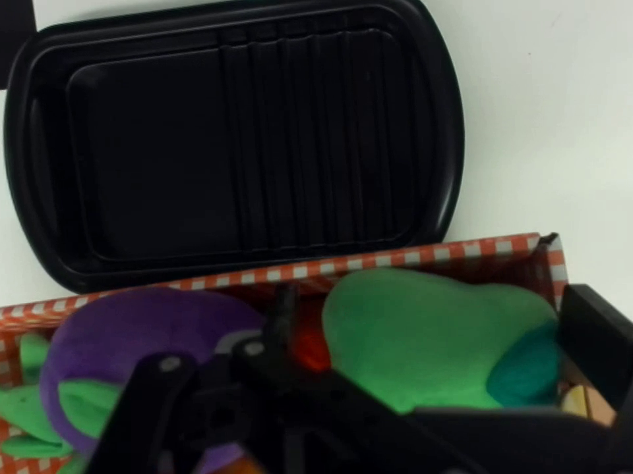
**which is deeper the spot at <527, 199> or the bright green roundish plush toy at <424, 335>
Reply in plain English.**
Out of the spot at <527, 199> and the bright green roundish plush toy at <424, 335>, the one further from the camera is the spot at <527, 199>.

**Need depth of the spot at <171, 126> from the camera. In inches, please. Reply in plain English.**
The depth of the spot at <171, 126> is 11.8in.

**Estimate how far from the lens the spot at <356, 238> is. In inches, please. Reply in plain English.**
The camera is separated from the spot at <356, 238> by 11.3in.

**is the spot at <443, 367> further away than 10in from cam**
No

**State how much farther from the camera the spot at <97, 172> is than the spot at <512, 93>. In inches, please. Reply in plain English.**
Seen from the camera, the spot at <97, 172> lies further off than the spot at <512, 93> by about 1.6in.

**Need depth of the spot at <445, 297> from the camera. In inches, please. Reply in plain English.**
The distance between the camera and the spot at <445, 297> comes out to 6.4in.

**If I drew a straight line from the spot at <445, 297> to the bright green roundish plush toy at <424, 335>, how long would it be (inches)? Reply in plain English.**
The distance separating the spot at <445, 297> and the bright green roundish plush toy at <424, 335> is roughly 0.6in.

